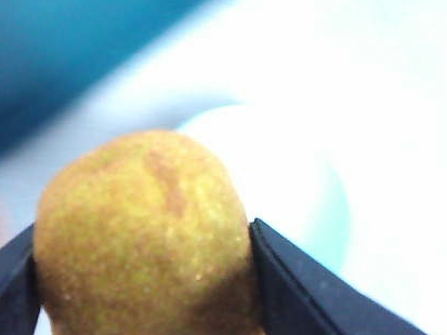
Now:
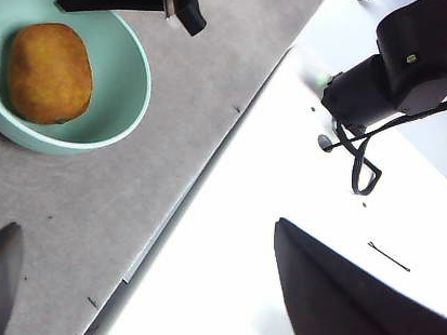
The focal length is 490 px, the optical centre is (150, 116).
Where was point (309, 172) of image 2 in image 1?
out of view
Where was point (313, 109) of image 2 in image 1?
out of view
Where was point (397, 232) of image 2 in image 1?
out of view
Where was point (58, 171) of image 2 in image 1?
hidden
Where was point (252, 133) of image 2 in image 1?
out of view
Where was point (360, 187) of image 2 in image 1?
out of view
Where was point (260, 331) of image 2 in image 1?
out of view
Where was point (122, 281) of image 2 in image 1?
out of view
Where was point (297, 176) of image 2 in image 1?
out of view
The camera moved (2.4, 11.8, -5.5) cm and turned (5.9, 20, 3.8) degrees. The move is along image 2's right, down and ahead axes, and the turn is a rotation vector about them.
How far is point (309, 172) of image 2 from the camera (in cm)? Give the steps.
In image 1: out of view, so can't triangulate
Estimated depth ≈ 46.7 cm
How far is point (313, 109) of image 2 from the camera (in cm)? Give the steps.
In image 1: out of view, so can't triangulate
Estimated depth ≈ 50.9 cm
